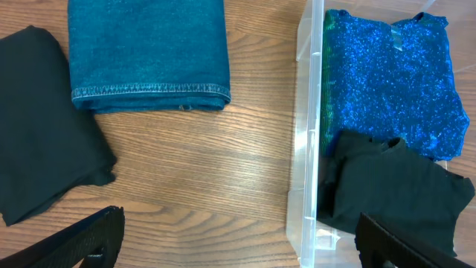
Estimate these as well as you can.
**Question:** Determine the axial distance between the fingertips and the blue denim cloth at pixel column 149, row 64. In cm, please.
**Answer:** 24.8 cm

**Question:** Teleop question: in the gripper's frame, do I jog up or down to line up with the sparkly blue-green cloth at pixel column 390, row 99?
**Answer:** down

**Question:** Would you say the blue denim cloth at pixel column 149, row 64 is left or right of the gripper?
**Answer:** left

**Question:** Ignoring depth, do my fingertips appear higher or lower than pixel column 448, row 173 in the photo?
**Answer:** lower

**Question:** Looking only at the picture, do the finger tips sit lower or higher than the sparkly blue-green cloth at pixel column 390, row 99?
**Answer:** lower

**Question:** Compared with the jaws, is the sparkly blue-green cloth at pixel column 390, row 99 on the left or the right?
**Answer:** right

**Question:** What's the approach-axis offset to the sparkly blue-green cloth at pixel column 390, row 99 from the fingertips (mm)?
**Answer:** 252 mm

